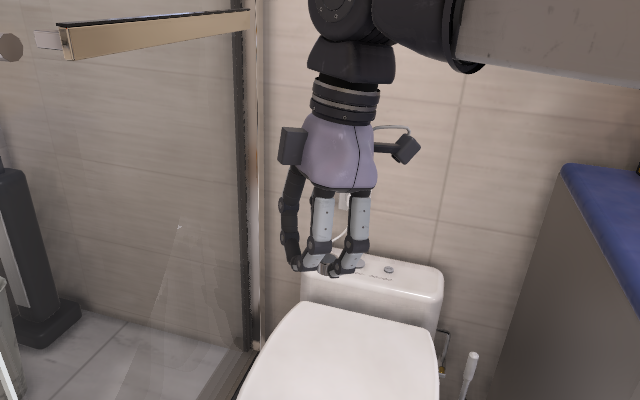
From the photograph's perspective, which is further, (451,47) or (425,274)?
(425,274)

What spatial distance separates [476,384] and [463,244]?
1.590 feet

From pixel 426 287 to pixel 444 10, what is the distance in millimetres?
902

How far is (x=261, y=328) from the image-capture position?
4.658 ft

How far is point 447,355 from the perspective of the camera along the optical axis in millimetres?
1294

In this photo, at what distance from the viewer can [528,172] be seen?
3.309ft

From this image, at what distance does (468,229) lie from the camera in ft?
3.64

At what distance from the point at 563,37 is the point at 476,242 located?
94.4 centimetres

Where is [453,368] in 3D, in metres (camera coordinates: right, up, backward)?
(0.401, -0.507, -1.308)

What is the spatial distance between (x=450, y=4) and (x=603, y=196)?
67.4cm

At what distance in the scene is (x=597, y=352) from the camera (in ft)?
2.03

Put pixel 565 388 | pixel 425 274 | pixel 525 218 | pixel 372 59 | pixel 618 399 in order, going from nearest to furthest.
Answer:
pixel 372 59, pixel 618 399, pixel 565 388, pixel 525 218, pixel 425 274

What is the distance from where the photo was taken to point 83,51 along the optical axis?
1.613 feet

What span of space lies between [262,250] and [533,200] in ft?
2.44

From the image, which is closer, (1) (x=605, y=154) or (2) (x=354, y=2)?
(2) (x=354, y=2)

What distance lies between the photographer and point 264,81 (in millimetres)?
1096

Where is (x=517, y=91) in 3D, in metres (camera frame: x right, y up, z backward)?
(0.428, 0.235, -0.944)

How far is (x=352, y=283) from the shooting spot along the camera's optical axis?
1098mm

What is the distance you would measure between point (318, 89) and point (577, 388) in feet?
2.04

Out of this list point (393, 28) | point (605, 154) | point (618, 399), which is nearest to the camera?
point (393, 28)

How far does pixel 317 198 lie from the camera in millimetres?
378

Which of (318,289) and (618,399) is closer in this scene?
(618,399)

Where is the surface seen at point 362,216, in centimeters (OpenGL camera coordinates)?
(3.8, -1.5, -39.4)
